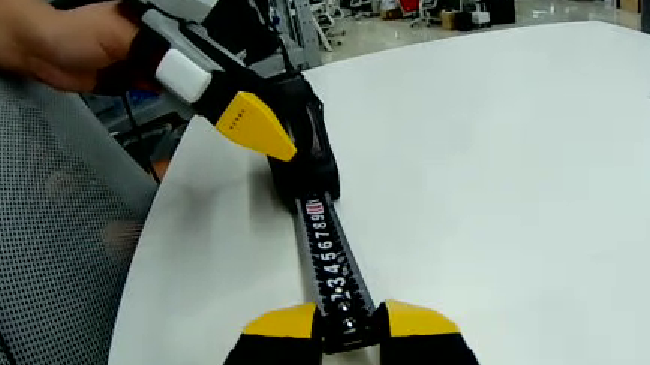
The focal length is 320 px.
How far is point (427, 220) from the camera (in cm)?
19.1
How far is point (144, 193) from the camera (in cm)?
27.7
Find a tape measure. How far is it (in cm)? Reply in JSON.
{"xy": [342, 296], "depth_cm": 12.4}
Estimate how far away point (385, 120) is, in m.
0.326
